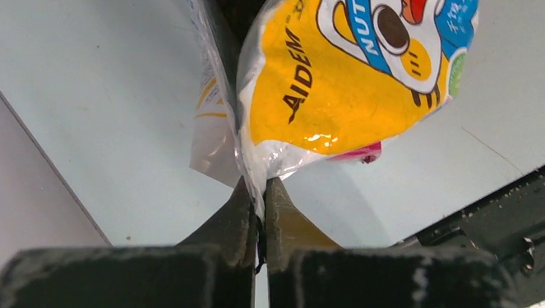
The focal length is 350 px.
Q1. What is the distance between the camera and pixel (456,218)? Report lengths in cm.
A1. 36.7

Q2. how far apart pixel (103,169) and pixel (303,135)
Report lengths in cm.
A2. 36.0

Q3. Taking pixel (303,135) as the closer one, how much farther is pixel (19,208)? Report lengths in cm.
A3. 28.4

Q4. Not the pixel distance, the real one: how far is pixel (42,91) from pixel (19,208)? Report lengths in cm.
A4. 14.3

